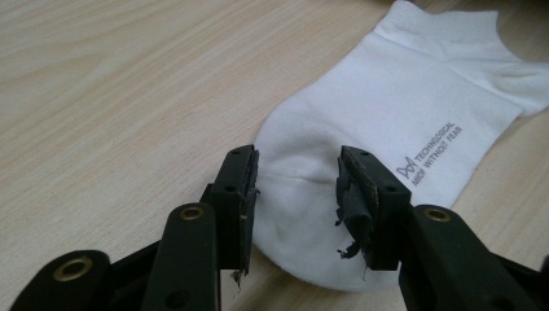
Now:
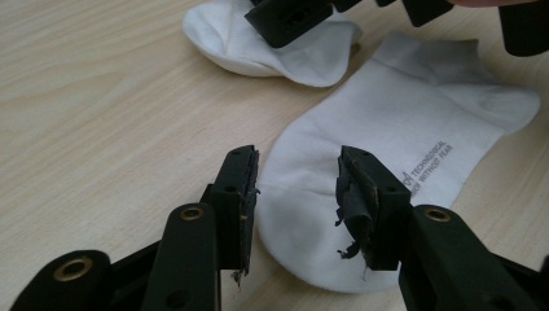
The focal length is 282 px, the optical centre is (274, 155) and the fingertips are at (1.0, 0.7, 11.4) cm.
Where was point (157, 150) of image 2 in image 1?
[139, 138]
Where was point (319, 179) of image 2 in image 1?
[311, 165]
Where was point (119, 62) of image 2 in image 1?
[99, 43]
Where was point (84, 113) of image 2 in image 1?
[59, 99]
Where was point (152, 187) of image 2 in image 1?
[132, 178]
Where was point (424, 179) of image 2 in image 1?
[429, 165]
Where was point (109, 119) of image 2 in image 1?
[86, 105]
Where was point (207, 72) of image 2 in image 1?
[195, 52]
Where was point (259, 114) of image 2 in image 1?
[251, 96]
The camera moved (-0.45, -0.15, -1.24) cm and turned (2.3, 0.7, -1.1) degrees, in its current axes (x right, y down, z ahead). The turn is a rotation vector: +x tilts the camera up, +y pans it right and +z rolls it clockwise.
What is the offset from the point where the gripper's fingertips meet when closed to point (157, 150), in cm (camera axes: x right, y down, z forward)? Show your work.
In image 1: (139, 138)
Lens distortion: small
Without the rotation = (139, 138) rotated by (-2.3, -0.7, 1.1) degrees = (135, 147)
Parallax in x = 135 - 157 = -22 px
Pixels from centre = 135 - 274 = -139 px
Depth = (focal length · move right - pixels from centre · move ahead) / parallax = (282 · (-0.45) - (-139) · (-1.24)) / (-22) = (-126.9 - 172.36) / (-22) = -299.26 / (-22) = 13.6 cm
Right of the camera = (x - centre x) · depth / focal length = (157 - 274) · 13.6 / 282 = -5.6 cm
Down from the camera = (y - centre y) · depth / focal length = (150 - 155) · 13.6 / 282 = -0.2 cm
From the fingertips = (right, down, depth) - fingertips = (-5.6, -0.2, 13.6) - (1.0, 0.7, 11.4) = (-6.6, -0.9, 2.2) cm
Between the fingers? no
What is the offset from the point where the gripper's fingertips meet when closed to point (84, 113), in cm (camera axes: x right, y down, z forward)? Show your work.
In image 1: (59, 99)
Lens distortion: small
Without the rotation = (59, 99) rotated by (-2.3, -0.7, 1.1) degrees = (56, 106)
Parallax in x = 56 - 84 = -28 px
Pixels from centre = 56 - 274 = -218 px
Depth = (focal length · move right - pixels from centre · move ahead) / parallax = (282 · (-0.45) - (-218) · (-1.24)) / (-28) = (-126.9 - 270.32) / (-28) = -397.22 / (-28) = 14.2 cm
Right of the camera ≈ -9.7 cm
Down from the camera ≈ -2.2 cm
From the fingertips = (right, down, depth) - fingertips = (-9.7, -2.2, 14.2) - (1.0, 0.7, 11.4) = (-10.7, -2.9, 2.8) cm
Between the fingers? no
